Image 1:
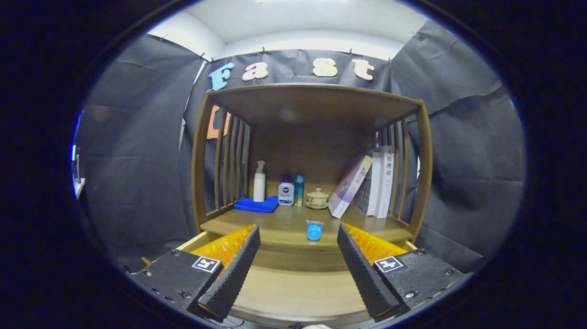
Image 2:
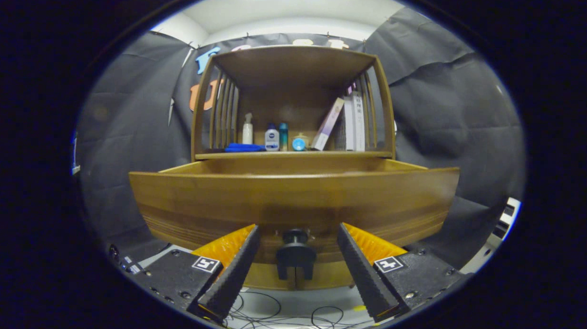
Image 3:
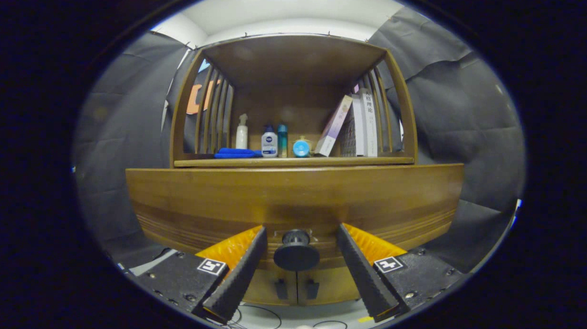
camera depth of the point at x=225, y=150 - 47.1 cm
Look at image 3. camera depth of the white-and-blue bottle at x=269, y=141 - 56.4 cm
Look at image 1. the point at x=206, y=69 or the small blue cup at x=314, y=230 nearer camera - The small blue cup at x=314, y=230
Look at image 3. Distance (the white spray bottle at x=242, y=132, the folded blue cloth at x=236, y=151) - 13.4 cm
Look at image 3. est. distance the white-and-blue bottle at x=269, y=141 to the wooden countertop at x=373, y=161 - 39.5 cm
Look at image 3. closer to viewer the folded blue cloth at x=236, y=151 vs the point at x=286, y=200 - The point at x=286, y=200
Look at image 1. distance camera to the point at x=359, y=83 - 99.9 cm
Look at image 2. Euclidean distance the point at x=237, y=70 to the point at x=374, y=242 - 67.3 cm
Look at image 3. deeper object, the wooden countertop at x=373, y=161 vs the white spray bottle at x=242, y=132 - The white spray bottle
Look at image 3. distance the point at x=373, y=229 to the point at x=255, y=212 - 13.6 cm
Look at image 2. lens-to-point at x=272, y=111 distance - 67.5 cm
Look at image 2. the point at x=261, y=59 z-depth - 39.3 cm
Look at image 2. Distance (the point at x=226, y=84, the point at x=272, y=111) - 27.3 cm
